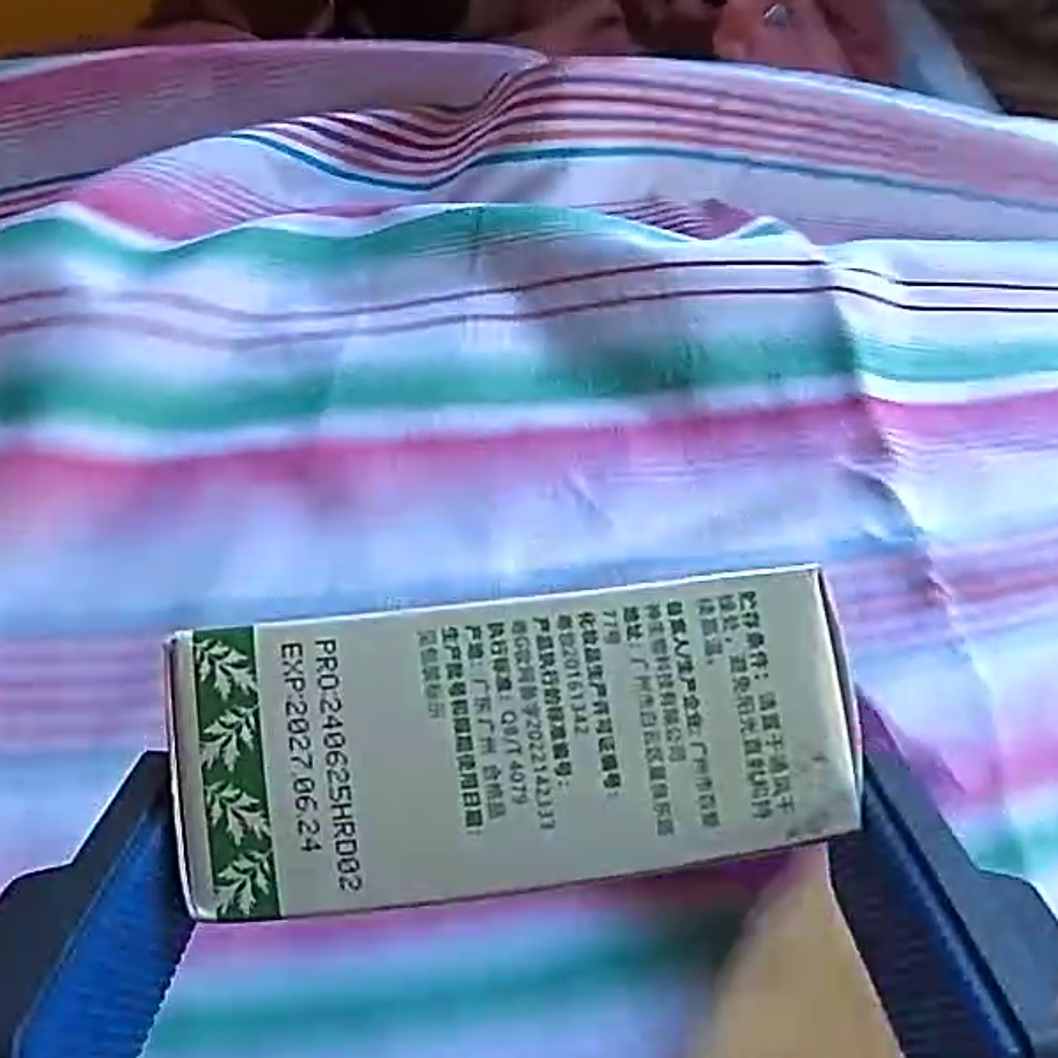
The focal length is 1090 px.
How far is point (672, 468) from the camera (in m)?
0.259
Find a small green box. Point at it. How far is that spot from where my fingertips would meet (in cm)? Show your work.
Where the fingertips would meet: at (517, 755), depth ≈ 13.1 cm
Small green box: at (518, 744), depth ≈ 9.6 cm
Ahead = object depth − fingertip depth = 9.6 − 13.1 = -3.5 cm
Right of the fingertips ≈ 0.0 cm
Down from the fingertips ≈ -1.0 cm
Distance = √(ahead² + right² + down²) = √((-3.5)² + 0.0² + (-1.0)²) = 3.6 cm
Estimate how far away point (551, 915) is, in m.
0.200
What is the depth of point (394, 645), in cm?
10.0
